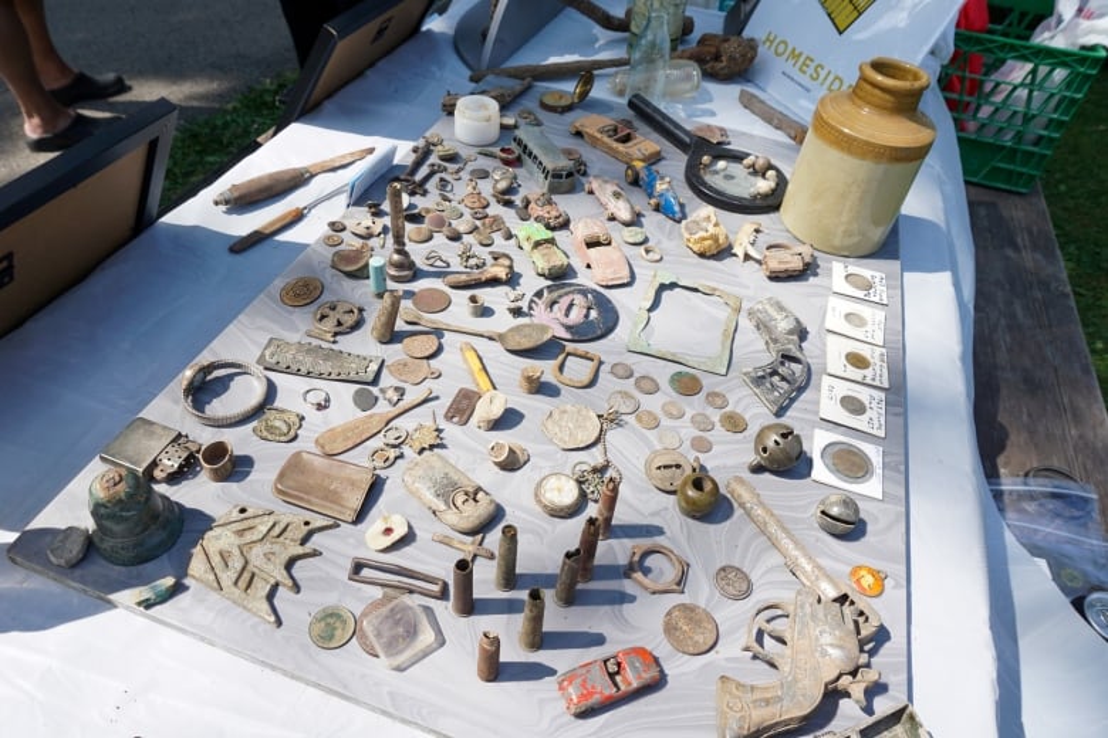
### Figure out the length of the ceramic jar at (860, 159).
0.176m

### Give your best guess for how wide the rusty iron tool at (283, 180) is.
0.021m

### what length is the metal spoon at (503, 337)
0.119m

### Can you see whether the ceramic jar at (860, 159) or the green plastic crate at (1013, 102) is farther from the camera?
the green plastic crate

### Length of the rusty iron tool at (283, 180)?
0.161m

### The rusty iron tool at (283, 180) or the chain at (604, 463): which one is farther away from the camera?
the rusty iron tool

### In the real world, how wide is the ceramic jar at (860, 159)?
0.097m

